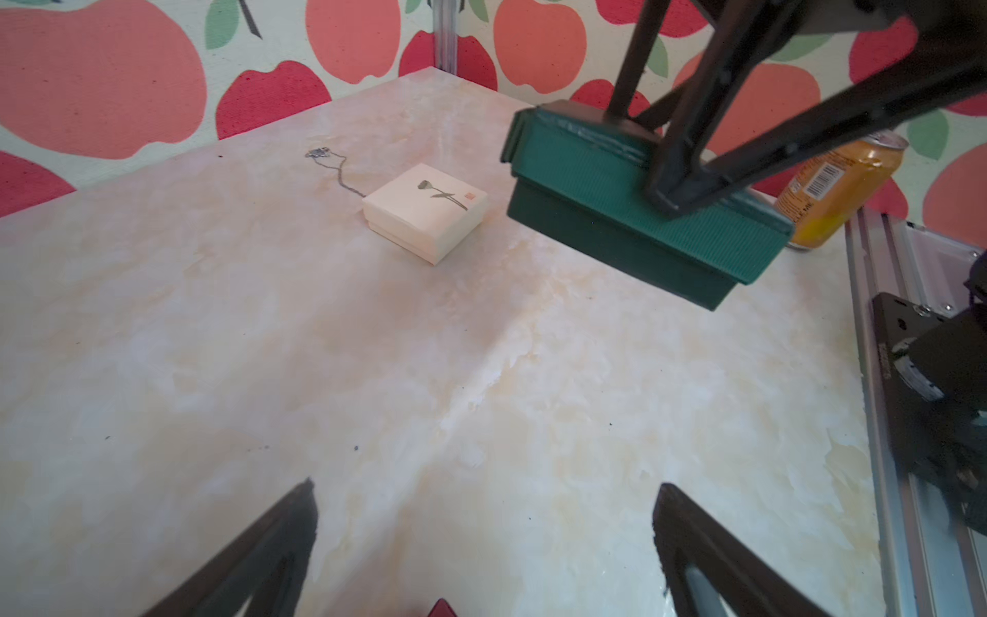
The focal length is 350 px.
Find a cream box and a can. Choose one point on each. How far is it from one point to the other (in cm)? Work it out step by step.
Cream box: pixel (427, 209), depth ≈ 32.8 cm
Can: pixel (839, 186), depth ≈ 34.8 cm
Offset in the image plane ≈ 41.3 cm
Depth offset = 34.8 − 32.8 = 2.0 cm
Distance = √(offset in the image plane² + depth offset²) = √(41.3² + 2.0²) = 41.3 cm
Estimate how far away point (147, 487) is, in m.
0.196
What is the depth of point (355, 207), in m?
0.377
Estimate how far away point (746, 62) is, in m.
0.084
